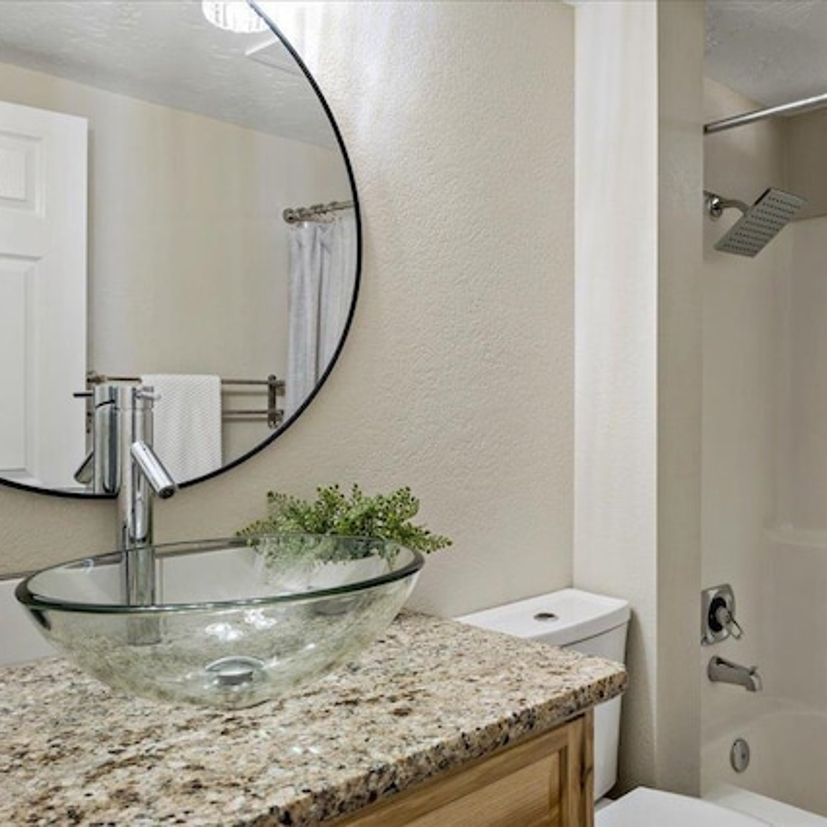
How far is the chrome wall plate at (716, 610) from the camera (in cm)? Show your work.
Endpoints: (714, 585), (718, 643)
Real span ≈ 17.0 cm
Span in pixels = √((718 - 714)² + (643 - 585)²) = 58 px
Focal length ≈ 810 px
Distance from the camera = focal length · real span / span in pixels = 810 · 17.0 / 58 = 237.4 cm
